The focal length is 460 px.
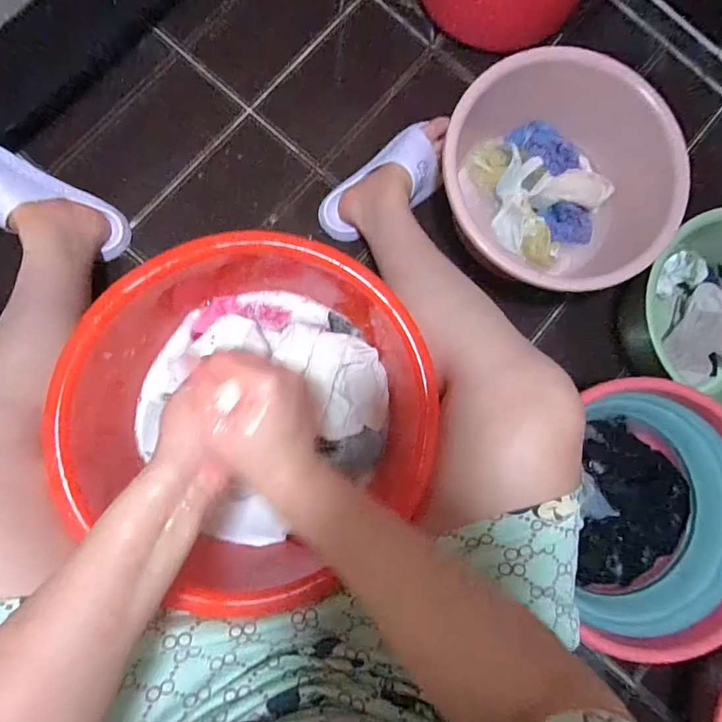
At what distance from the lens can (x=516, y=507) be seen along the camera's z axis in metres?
0.395

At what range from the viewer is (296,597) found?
0.412m

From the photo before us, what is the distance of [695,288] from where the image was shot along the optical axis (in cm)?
75.1

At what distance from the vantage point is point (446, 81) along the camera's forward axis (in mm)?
791

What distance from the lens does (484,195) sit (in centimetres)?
75.7

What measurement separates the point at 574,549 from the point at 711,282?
0.596 meters

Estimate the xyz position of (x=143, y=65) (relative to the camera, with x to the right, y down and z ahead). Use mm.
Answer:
(-348, -473, 733)

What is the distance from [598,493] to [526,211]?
449mm

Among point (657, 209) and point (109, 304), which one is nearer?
point (109, 304)

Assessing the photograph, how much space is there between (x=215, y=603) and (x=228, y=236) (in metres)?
0.337

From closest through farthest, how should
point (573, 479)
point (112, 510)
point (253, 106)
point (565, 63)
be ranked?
point (112, 510)
point (573, 479)
point (565, 63)
point (253, 106)

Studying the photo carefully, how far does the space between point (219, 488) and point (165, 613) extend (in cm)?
17.1

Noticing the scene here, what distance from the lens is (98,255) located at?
0.696 meters

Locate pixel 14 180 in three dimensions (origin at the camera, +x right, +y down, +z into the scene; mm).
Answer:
(-467, -243, 617)

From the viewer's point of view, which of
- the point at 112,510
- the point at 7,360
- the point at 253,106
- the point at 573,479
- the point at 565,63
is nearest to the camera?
the point at 112,510

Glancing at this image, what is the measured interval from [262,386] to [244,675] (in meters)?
0.283

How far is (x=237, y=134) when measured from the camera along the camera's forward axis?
2.470ft

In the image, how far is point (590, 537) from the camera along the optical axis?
708mm

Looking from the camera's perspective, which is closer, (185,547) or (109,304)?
(185,547)

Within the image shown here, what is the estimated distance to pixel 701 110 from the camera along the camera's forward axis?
86.2 cm

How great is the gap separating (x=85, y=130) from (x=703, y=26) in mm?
1068

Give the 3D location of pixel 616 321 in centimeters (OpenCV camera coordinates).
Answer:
(44.2, -6.8, 79.1)

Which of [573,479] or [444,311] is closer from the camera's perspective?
[573,479]
